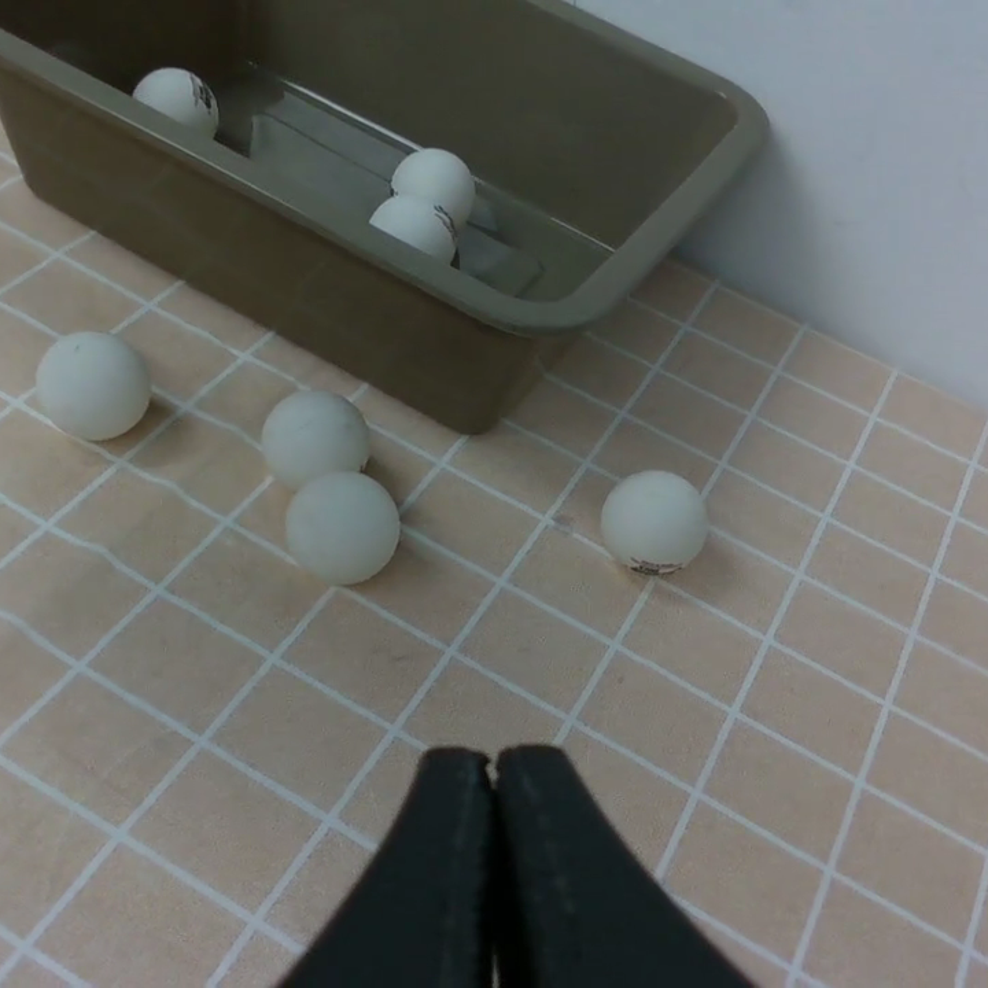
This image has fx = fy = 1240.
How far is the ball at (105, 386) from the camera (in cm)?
42.4
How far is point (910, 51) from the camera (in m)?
0.524
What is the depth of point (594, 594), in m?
0.466
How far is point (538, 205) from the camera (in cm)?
62.7
